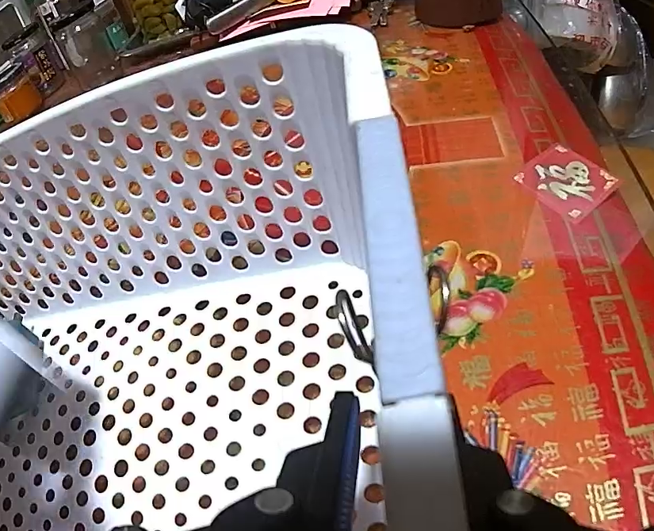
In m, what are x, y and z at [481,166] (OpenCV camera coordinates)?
(0.094, -0.062, 0.286)

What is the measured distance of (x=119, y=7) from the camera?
0.55 metres

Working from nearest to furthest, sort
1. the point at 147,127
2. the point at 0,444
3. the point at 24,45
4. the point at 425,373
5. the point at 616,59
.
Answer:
the point at 425,373 < the point at 147,127 < the point at 0,444 < the point at 24,45 < the point at 616,59

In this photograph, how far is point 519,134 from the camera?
11.75 inches

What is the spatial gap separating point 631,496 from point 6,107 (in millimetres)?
730

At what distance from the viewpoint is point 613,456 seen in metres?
0.16

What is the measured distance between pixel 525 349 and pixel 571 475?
62mm

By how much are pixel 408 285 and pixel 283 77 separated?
0.12 meters

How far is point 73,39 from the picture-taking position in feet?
1.57

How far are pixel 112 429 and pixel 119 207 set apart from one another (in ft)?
0.35

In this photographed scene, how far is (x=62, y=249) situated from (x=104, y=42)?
0.40 meters

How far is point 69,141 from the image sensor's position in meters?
0.20

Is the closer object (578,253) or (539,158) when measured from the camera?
(578,253)

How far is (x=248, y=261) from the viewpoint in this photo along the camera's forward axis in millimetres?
242

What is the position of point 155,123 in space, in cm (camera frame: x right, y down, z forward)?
(-7.4, -6.0, 19.3)

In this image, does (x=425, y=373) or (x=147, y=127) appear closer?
(x=425, y=373)

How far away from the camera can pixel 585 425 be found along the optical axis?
6.85 inches

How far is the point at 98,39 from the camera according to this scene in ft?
1.64

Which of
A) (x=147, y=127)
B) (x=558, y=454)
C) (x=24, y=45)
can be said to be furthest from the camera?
(x=24, y=45)

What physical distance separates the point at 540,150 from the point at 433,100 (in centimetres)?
9.7

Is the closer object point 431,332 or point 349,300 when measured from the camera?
point 431,332

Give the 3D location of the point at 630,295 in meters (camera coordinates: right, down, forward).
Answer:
(0.149, 0.014, 0.206)

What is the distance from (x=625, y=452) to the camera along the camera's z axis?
0.529 feet
